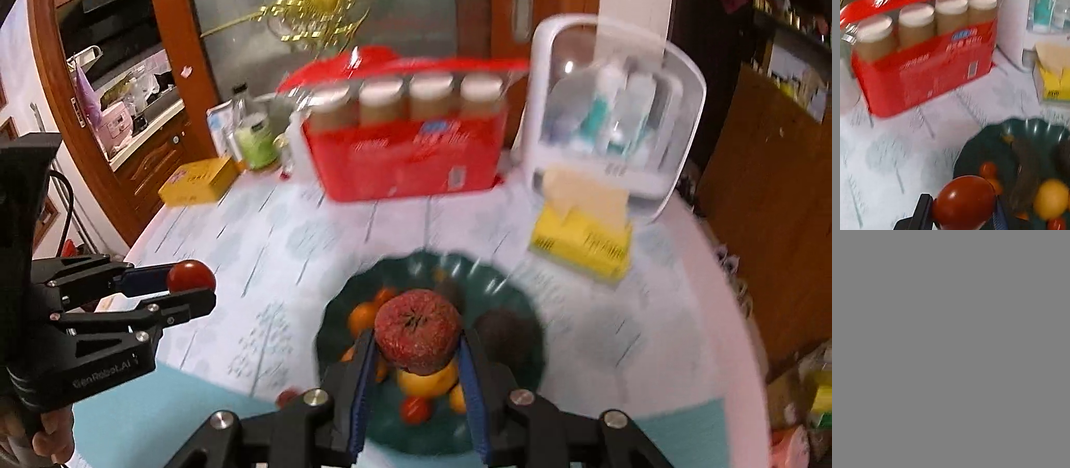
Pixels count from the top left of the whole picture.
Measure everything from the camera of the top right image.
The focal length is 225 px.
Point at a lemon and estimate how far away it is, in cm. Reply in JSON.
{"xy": [1051, 198], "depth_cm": 26.4}
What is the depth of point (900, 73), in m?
0.337
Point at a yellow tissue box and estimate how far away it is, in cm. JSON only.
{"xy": [1067, 80], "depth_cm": 38.4}
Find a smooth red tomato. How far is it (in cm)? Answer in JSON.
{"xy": [964, 206], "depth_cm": 10.4}
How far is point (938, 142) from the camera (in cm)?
38.1
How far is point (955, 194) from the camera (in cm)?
10.6
